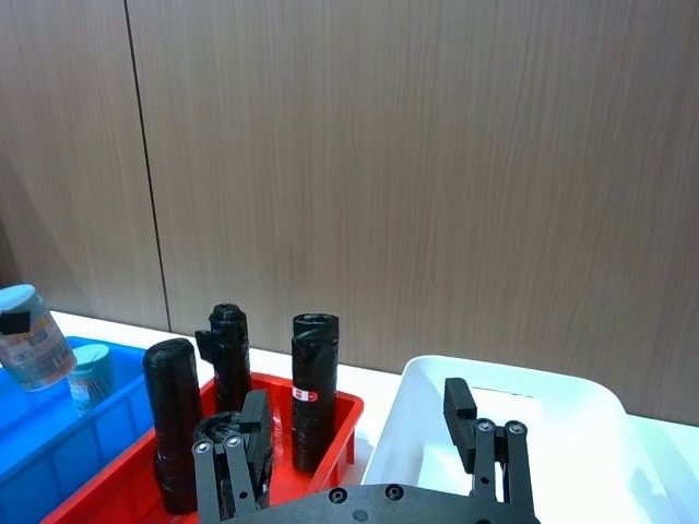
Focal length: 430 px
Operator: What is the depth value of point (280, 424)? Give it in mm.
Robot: 498 millimeters
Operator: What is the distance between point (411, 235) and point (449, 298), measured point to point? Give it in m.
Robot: 0.099 meters
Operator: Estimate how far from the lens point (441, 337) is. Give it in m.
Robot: 0.594 meters
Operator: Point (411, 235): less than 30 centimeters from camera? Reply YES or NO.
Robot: NO
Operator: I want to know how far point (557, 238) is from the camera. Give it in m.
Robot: 0.508 meters
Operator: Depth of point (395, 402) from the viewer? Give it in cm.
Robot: 38.9 centimeters
